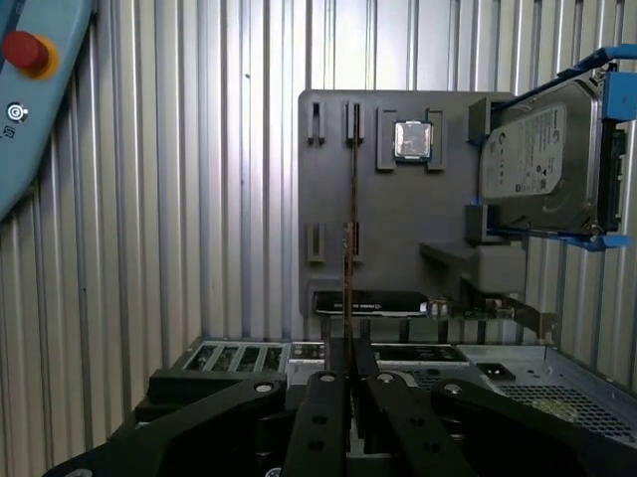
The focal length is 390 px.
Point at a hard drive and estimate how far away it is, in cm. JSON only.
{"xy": [541, 159], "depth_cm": 27.4}
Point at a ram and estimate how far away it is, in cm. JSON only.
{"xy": [354, 188], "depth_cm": 36.2}
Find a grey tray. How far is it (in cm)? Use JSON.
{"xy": [397, 220], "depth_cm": 37.3}
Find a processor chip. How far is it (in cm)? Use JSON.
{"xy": [414, 140], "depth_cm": 35.5}
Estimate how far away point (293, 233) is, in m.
0.379
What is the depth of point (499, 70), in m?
0.372
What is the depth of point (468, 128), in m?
0.364
